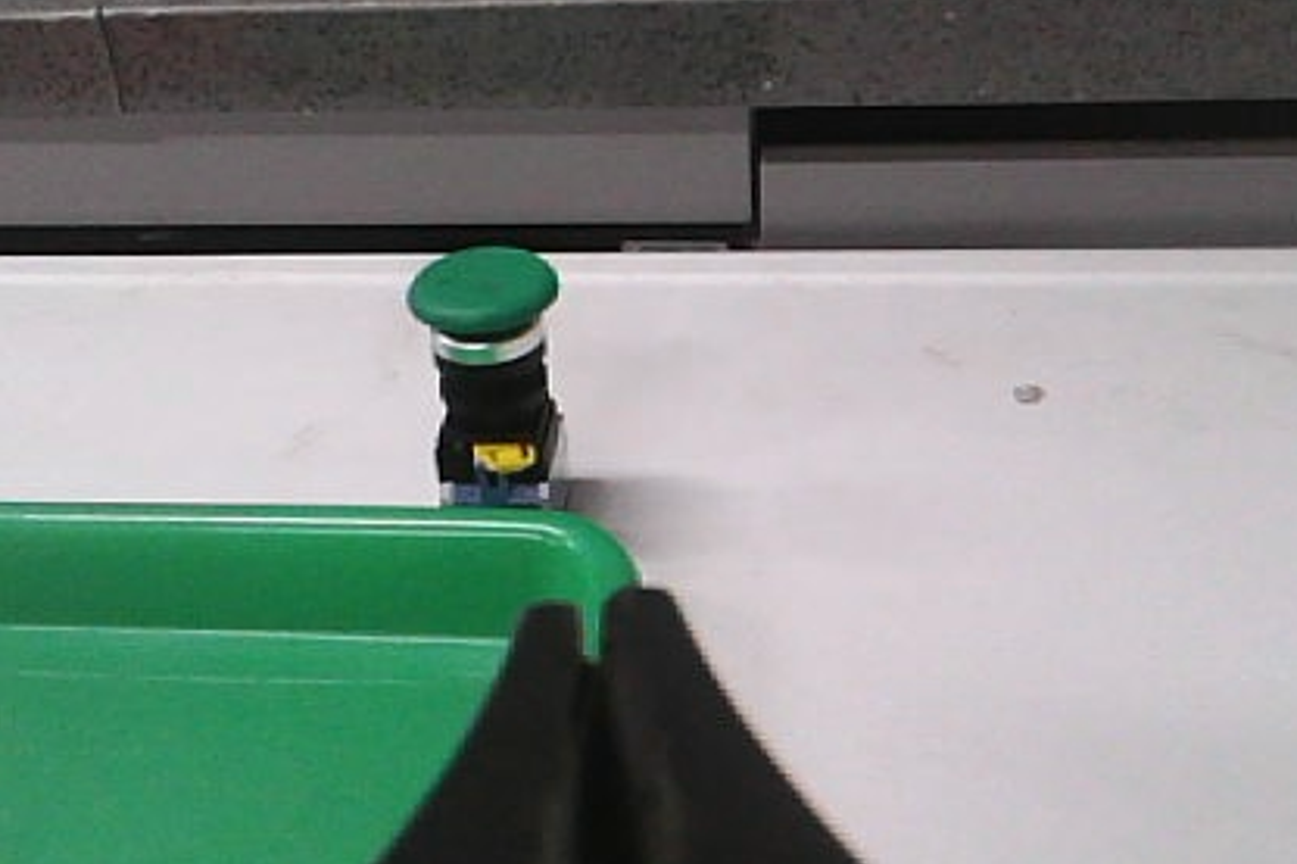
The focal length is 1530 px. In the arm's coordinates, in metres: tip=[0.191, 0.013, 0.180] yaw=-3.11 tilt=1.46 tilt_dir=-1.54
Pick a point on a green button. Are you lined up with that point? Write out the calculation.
Green button: pixel (484, 291)
Spot straight below the gripper: below the image
Error right in the image ≈ -0.035 m
Error up in the image ≈ 0.254 m
Image right, in the arm's axes = (cos(yaw), sin(yaw)) = (cos(-3.11), sin(-3.11)) = (-1.000, -0.032)
Image up, in the arm's axes = (-sin(yaw), cos(yaw)) = (0.032, -1.000)
Move = error right × image right + error up × image up = -0.035 × (-1.000, -0.032) + 0.254 × (0.032, -1.000) = (0.043, -0.253) m
Goal = tip + move = (0.191, 0.013) + (0.043, -0.253) = (0.234, -0.240) m
Distance to move = √(0.043² + (-0.253)²) = 0.257 m
Lined up (within 0.02 m)? 0.257 ≥ 0.02, so no
